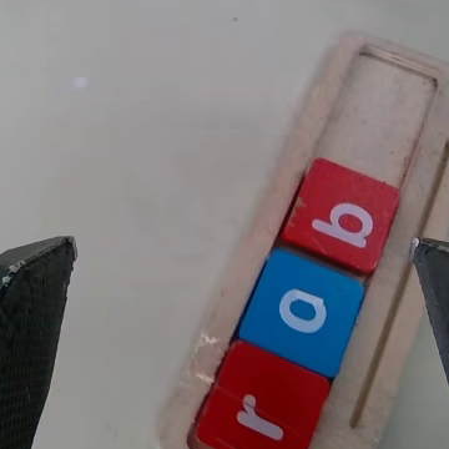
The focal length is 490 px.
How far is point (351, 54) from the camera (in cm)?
18.7
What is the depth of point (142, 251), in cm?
16.0
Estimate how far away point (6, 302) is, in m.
0.071
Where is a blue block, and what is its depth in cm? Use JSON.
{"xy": [301, 316], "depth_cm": 14.7}
